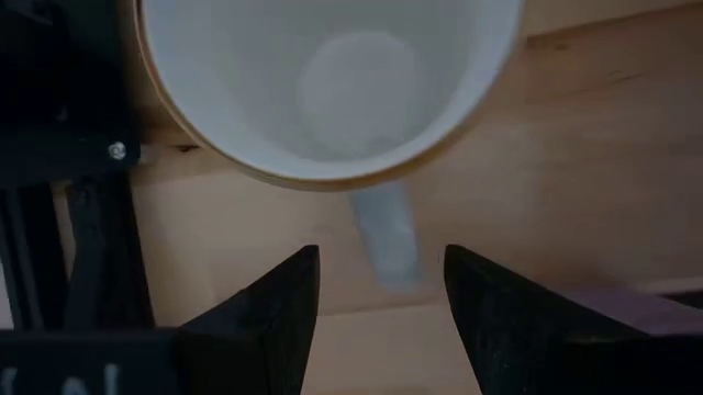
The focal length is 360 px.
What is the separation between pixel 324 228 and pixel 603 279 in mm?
166

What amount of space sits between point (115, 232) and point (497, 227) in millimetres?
222

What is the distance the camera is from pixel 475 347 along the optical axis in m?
0.09

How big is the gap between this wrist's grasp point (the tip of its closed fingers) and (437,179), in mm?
108

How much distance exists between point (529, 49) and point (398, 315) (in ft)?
0.56

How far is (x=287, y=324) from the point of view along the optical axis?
0.07 metres

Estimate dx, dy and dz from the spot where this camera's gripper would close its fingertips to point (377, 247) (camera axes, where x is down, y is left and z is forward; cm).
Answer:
(0.8, -0.4, 10.2)

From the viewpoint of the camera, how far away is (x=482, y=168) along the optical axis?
0.667 feet

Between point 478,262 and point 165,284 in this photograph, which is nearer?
point 478,262

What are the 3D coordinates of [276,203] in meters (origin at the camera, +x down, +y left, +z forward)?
(0.001, 0.046, 0.213)

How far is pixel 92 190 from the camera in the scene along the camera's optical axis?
0.661 feet

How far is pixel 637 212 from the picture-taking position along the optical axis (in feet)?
0.66

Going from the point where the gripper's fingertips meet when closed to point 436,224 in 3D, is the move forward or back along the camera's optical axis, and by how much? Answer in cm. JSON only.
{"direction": "forward", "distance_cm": 9.9}

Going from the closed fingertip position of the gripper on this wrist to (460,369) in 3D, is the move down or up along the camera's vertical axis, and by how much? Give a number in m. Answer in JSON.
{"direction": "down", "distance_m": 0.083}

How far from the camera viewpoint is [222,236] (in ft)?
0.71

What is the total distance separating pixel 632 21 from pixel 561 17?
3.7 cm

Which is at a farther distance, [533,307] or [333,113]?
[333,113]

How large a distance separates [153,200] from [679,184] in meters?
0.31

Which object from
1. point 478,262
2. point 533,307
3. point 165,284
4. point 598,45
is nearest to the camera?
point 533,307

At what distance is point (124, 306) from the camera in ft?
0.66

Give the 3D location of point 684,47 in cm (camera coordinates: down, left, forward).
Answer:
(-8.3, -17.9, 19.1)

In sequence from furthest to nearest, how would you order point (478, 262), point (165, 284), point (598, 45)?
point (165, 284) > point (598, 45) > point (478, 262)

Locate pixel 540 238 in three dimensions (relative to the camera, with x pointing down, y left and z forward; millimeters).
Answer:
(22, -109, 206)

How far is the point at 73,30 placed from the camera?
199mm

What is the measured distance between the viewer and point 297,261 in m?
0.09

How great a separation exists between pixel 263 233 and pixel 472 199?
126mm

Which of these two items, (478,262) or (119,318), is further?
(119,318)
